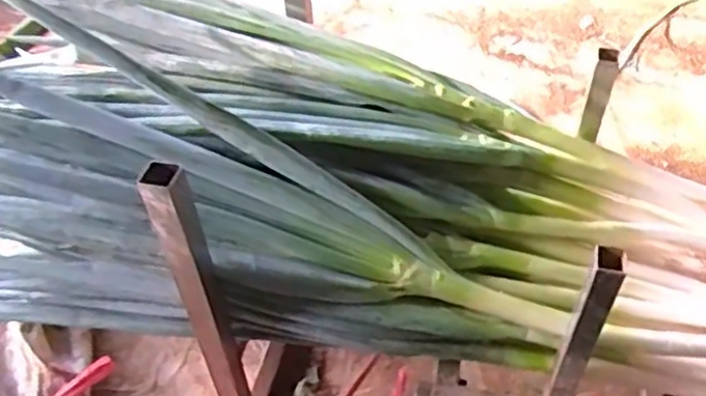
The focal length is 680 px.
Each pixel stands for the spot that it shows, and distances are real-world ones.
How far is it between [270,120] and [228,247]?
13.4 centimetres

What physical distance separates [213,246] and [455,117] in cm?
29.5

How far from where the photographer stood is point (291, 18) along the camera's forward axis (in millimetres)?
799

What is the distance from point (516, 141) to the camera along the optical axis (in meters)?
0.775

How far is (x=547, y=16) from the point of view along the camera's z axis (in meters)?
1.484

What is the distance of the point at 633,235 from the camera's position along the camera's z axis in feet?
2.402

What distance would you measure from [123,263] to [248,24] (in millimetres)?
285

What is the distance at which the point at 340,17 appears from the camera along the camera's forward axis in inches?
59.24

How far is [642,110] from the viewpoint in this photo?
4.203ft

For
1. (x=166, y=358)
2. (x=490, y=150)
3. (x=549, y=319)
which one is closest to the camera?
(x=549, y=319)

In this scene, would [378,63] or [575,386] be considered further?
[378,63]

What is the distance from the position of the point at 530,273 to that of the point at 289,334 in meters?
0.255

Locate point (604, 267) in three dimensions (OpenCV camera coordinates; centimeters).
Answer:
(20.5, 5.7, 53.1)

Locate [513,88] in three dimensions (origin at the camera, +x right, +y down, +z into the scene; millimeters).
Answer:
(327, -222, 1339)

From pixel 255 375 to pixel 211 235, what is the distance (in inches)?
13.92

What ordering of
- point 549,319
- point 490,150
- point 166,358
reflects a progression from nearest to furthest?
point 549,319, point 490,150, point 166,358

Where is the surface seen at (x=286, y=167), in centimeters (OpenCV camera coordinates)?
(-5.9, -3.0, 67.7)

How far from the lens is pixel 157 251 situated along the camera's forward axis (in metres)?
0.669

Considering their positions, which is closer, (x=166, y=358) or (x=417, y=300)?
(x=417, y=300)

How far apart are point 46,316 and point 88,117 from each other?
0.804ft

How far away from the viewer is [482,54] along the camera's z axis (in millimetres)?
1404

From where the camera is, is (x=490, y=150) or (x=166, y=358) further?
(x=166, y=358)

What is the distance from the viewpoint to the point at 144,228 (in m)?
0.688
